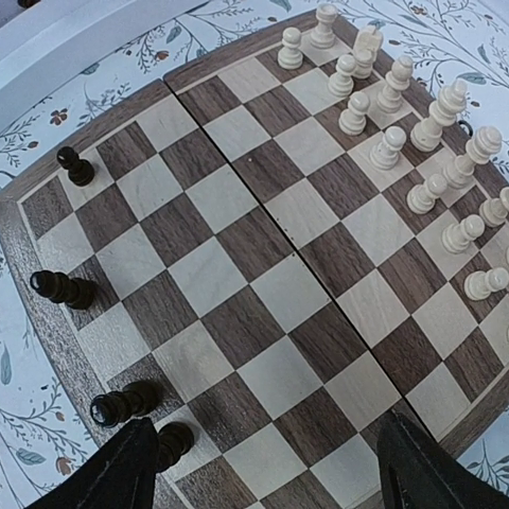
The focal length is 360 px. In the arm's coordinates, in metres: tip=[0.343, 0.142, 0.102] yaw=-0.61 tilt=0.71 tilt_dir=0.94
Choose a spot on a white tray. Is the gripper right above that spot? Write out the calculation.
White tray: at (34, 48)
Going straight down, the gripper lands at: (263, 403)
Offset right in the image: about -0.209 m
Offset up in the image: about 0.286 m
Image right, in the arm's axes = (cos(yaw), sin(yaw)) = (cos(-0.61), sin(-0.61)) = (0.820, -0.573)
Image up, in the arm's axes = (-sin(yaw), cos(yaw)) = (0.573, 0.820)
Move = offset right * image right + offset up * image up = -0.209 * (0.820, -0.573) + 0.286 * (0.573, 0.820) = (-0.008, 0.354) m
New position = tip + move = (0.343, 0.142) + (-0.008, 0.354) = (0.335, 0.496) m
Length of the move = sqrt((-0.008)^2 + 0.354^2) = 0.354 m
Lined up (within 0.02 m)? 0.354 >= 0.02, so no
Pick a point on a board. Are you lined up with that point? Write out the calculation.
Board: at (284, 329)
Going straight down, the gripper lands at: (263, 403)
Offset right in the image: about 0.011 m
Offset up in the image: about 0.035 m
Image right, in the arm's axes = (cos(yaw), sin(yaw)) = (cos(-0.61), sin(-0.61)) = (0.820, -0.573)
Image up, in the arm's axes = (-sin(yaw), cos(yaw)) = (0.573, 0.820)
Move = offset right * image right + offset up * image up = 0.011 * (0.820, -0.573) + 0.035 * (0.573, 0.820) = (0.029, 0.022) m
New position = tip + move = (0.343, 0.142) + (0.029, 0.022) = (0.372, 0.164) m
Length of the move = sqrt(0.029^2 + 0.022^2) = 0.036 m
Lined up (within 0.02 m)? 0.036 >= 0.02, so no
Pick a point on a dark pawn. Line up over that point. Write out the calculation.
Dark pawn: at (82, 172)
Going straight down, the gripper lands at: (263, 403)
Offset right in the image: about -0.099 m
Offset up in the image: about 0.120 m
Image right, in the arm's axes = (cos(yaw), sin(yaw)) = (cos(-0.61), sin(-0.61)) = (0.820, -0.573)
Image up, in the arm's axes = (-sin(yaw), cos(yaw)) = (0.573, 0.820)
Move = offset right * image right + offset up * image up = -0.099 * (0.820, -0.573) + 0.120 * (0.573, 0.820) = (-0.012, 0.155) m
New position = tip + move = (0.343, 0.142) + (-0.012, 0.155) = (0.331, 0.297) m
Length of the move = sqrt((-0.012)^2 + 0.155^2) = 0.155 m
Lined up before moving (within 0.02 m)? 0.155 >= 0.02, so no
